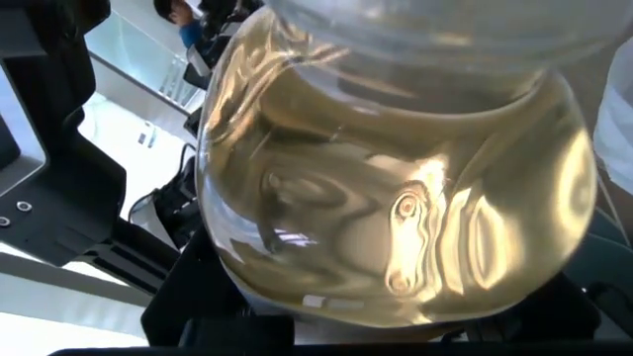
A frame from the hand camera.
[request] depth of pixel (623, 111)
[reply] 38.2 centimetres
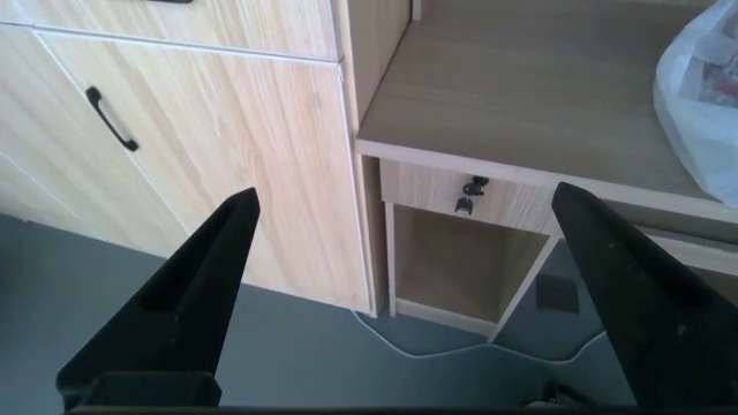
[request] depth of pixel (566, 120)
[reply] 51.8 centimetres
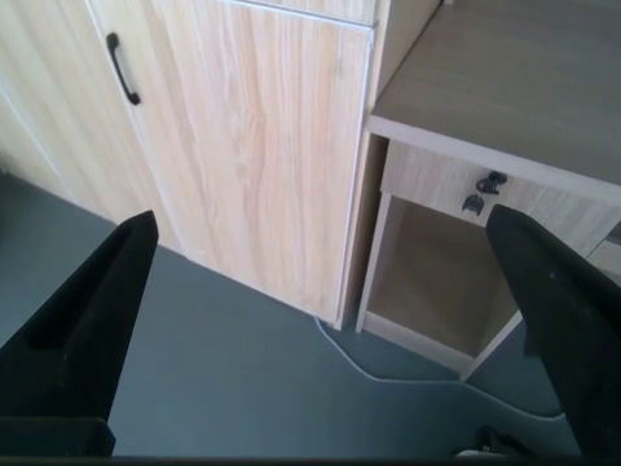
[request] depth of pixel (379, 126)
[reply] 56.2 centimetres
